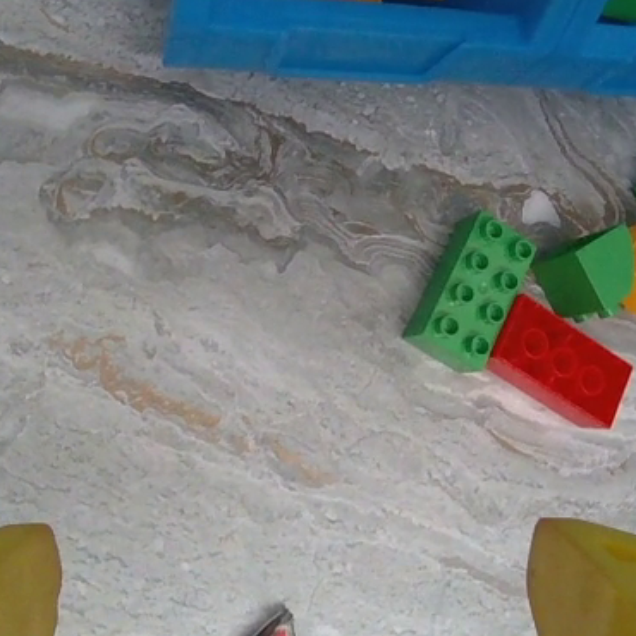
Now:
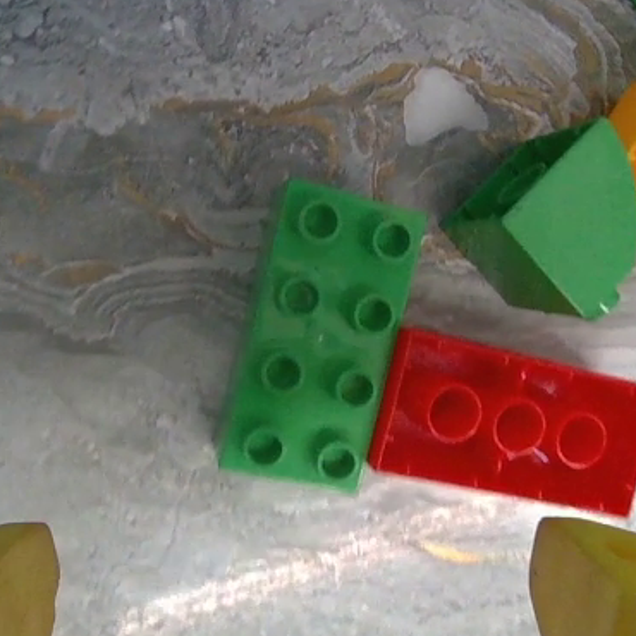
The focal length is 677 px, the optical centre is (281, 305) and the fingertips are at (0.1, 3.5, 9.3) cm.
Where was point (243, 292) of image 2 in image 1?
[434, 265]
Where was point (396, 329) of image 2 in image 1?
[516, 293]
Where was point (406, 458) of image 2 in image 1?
[511, 357]
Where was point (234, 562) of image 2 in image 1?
[397, 407]
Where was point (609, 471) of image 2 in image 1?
[602, 401]
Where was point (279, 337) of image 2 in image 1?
[465, 277]
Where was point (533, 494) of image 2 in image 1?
[566, 397]
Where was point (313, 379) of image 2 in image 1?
[477, 302]
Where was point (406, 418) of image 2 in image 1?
[513, 338]
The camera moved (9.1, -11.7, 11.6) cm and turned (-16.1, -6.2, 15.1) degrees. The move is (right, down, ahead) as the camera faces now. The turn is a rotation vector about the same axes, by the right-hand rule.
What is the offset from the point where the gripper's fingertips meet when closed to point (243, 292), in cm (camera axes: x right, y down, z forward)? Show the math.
In image 1: (434, 265)
Lens distortion: small
Without the rotation = (434, 265) rotated by (16.1, 6.2, -15.1) degrees = (482, 9)
Parallax in y = 9 − 292 = -283 px
Pixels from centre = 9 − 305 = -296 px
Depth = (focal length × move down − pixels from centre × move ahead) ÷ parallax = (677 × (-11.7) − (-296) × 11.6) ÷ (-283) = (-7920.9 − (-3433.6)) ÷ (-283) = -4487.3 ÷ (-283) = 15.9 cm
Right of the camera = (x − centre x) × depth ÷ focal length = (243 − 281) × 15.9 ÷ 677 = -0.9 cm
Down from the camera = (y − centre y) × depth ÷ focal length = (292 − 305) × 15.9 ÷ 677 = -0.3 cm
Offset = (right, down, depth) − fingertips = (-0.9, -0.3, 15.9) − (0.1, 3.5, 9.3) = (-1.0, -3.8, 6.6) cm
Is that point where the fingertips would close? no
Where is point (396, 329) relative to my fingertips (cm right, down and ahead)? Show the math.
In image 1: (516, 293)
Lens distortion: small
Without the rotation = (516, 293) rotated by (16.1, 6.2, -15.1) degrees = (579, 14)
Parallax in y = 14 − 329 = -315 px
Pixels from centre = 14 − 305 = -291 px
Depth = (focal length × move down − pixels from centre × move ahead) ÷ parallax = (677 × (-11.7) − (-291) × 11.6) ÷ (-315) = (-7920.9 − (-3375.6)) ÷ (-315) = -4545.3 ÷ (-315) = 14.4 cm
Right of the camera = (x − centre x) × depth ÷ focal length = (396 − 281) × 14.4 ÷ 677 = 2.4 cm
Down from the camera = (y − centre y) × depth ÷ focal length = (329 − 305) × 14.4 ÷ 677 = 0.5 cm
Offset = (right, down, depth) − fingertips = (2.4, 0.5, 14.4) − (0.1, 3.5, 9.3) = (2.3, -3.0, 5.1) cm
Is that point where the fingertips would close? no
